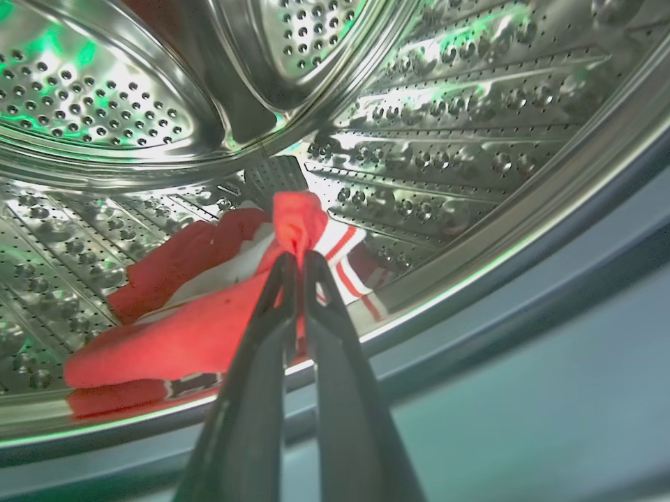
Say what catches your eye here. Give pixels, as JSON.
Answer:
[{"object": "red garment", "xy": [192, 328]}]

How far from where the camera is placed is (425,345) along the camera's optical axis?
0.537ft

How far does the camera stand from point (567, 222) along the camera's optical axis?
0.145 meters

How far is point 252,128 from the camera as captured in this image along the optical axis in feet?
1.194

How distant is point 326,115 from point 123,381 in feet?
0.993

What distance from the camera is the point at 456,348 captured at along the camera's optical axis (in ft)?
0.514

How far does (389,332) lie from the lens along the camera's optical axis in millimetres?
177

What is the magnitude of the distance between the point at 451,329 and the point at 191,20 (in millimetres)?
311

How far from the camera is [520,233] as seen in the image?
0.165 metres

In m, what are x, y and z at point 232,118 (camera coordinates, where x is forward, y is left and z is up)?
(0.353, 0.109, 0.141)

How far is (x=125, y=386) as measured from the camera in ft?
0.484

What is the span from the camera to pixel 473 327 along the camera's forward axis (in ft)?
0.514

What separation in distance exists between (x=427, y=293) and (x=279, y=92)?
10.63 inches

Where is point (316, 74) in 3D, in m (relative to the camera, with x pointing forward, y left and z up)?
(0.343, 0.019, 0.179)
